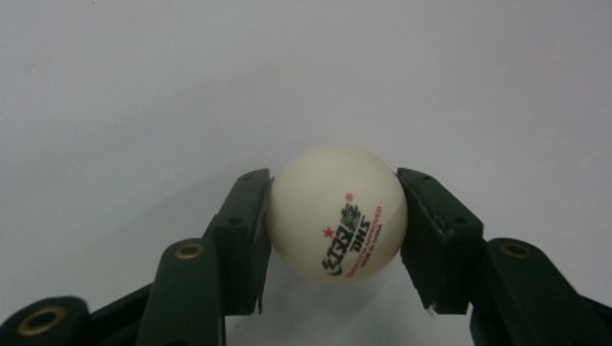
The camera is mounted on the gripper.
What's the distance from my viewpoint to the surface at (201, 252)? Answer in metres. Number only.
0.07
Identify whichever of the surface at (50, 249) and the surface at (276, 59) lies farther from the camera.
surface at (276, 59)
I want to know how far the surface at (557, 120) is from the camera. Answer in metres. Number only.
0.19
